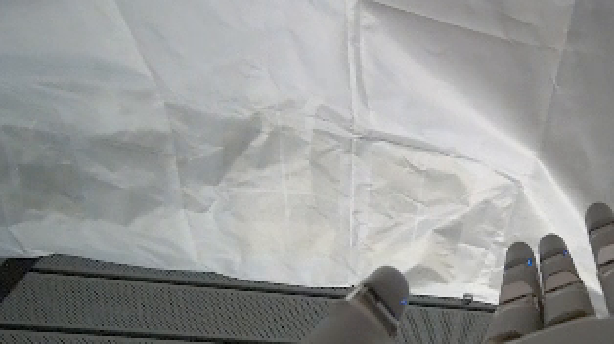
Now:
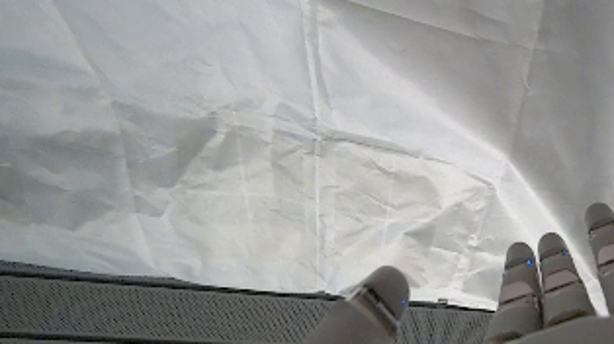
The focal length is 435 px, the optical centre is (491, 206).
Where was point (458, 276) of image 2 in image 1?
[484, 272]
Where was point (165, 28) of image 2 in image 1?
[219, 34]
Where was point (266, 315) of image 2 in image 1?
[292, 313]
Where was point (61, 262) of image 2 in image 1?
[113, 256]
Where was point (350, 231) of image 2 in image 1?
[382, 228]
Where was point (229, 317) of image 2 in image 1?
[257, 315]
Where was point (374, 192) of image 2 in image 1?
[406, 189]
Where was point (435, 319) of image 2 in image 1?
[455, 319]
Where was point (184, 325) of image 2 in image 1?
[214, 322]
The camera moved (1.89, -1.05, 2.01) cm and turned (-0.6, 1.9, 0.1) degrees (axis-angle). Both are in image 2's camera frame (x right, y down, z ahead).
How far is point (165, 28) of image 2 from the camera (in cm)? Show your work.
Match in image 1: (219, 34)
Lens distortion: small, but non-square pixels can throw off triangulation
Depth by eye ≈ 43.5 cm
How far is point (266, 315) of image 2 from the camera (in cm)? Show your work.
Match in image 1: (292, 313)
Lens distortion: small, but non-square pixels can throw off triangulation
Depth by eye ≈ 145.3 cm
